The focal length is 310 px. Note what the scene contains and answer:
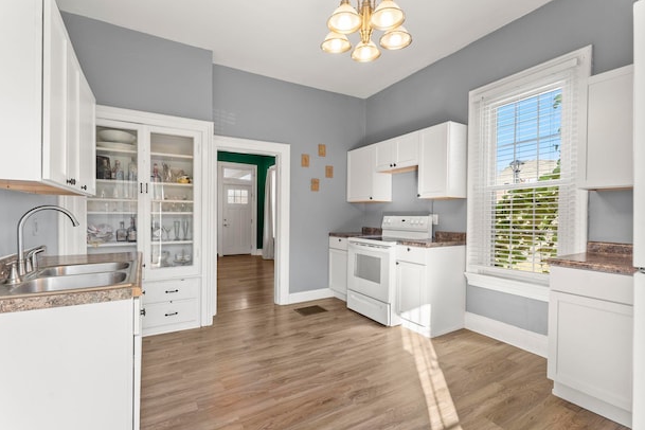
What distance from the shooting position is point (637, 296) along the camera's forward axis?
53.5 inches

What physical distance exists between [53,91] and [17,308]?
0.92 meters

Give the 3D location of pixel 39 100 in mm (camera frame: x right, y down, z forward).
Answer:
(-1133, -460, 1240)

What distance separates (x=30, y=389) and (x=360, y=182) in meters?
3.86

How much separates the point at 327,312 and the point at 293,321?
50 cm

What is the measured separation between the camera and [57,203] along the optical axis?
2.48m

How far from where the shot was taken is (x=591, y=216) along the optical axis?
7.97 feet

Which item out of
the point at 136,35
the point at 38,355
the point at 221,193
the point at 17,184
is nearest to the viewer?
the point at 38,355

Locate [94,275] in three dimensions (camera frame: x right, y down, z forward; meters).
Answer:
(-1.33, 0.35, 1.80)

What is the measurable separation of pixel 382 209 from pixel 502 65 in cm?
214

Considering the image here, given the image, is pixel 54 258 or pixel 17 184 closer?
pixel 17 184

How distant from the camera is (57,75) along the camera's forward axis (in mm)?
1447

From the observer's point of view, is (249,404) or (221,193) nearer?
(249,404)

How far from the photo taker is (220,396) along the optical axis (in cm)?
209

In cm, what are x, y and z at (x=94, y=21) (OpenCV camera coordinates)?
(-213, -181, 291)

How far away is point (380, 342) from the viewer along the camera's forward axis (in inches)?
118

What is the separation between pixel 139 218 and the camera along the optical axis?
313 centimetres

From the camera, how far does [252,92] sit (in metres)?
3.99

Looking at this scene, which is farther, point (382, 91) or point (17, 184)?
point (382, 91)

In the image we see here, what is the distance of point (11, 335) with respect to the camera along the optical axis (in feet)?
3.84

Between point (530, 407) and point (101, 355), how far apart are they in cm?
244

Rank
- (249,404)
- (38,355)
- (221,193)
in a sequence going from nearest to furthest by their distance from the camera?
(38,355) < (249,404) < (221,193)

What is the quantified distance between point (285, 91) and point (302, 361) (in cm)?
332
